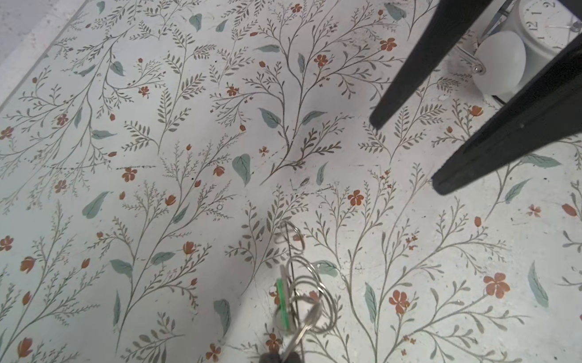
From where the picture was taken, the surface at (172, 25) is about 0.408 m away.
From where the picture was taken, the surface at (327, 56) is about 0.351 m away.
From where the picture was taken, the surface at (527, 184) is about 0.262 m away.
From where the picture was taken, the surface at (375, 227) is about 0.261 m away.
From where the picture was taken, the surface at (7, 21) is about 0.411 m away.
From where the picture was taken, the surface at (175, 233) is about 0.280 m away.
